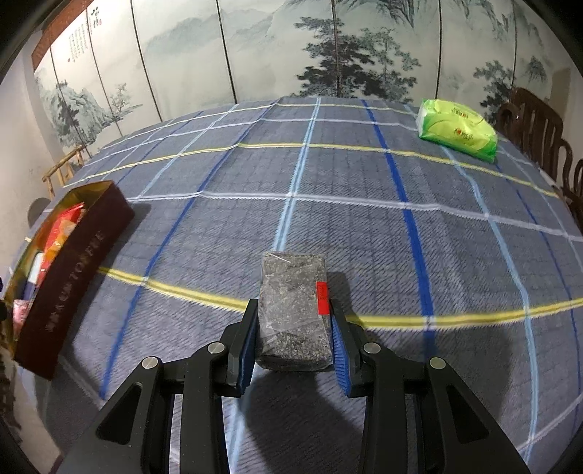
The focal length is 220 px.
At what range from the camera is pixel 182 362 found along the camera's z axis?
70mm

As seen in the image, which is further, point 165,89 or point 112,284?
point 165,89

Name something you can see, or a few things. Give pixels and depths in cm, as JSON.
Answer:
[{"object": "tablecloth", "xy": [364, 226], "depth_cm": 16.1}]

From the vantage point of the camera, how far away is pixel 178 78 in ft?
2.491

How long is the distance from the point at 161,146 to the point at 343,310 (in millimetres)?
412

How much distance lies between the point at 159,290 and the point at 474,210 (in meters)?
0.284

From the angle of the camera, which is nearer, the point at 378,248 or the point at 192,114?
the point at 378,248

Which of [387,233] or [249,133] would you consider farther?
[249,133]

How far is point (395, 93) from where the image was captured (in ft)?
2.452

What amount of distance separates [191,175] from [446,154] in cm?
33.2

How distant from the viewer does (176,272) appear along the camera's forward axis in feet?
0.489

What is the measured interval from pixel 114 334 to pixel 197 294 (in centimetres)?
7.8

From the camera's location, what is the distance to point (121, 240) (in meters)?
0.180

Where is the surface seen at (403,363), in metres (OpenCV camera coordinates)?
(0.041, 0.043, 0.068)

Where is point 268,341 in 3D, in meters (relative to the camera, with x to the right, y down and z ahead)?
(-0.010, 0.041, 0.093)

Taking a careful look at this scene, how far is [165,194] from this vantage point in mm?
219

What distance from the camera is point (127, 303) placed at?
0.134 meters

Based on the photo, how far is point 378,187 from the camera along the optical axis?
0.190m
